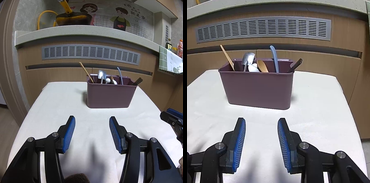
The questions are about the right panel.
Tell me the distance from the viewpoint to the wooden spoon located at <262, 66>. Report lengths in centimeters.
It's about 33 cm away.

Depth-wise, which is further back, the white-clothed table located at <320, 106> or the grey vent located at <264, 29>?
The grey vent lies farther out.

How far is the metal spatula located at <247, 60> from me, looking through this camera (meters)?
It's roughly 0.32 m from the lens.

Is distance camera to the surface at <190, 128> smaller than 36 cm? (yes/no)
Yes.

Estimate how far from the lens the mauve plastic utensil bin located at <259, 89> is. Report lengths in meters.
That's 0.30 m.

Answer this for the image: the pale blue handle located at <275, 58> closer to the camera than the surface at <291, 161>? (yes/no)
No.

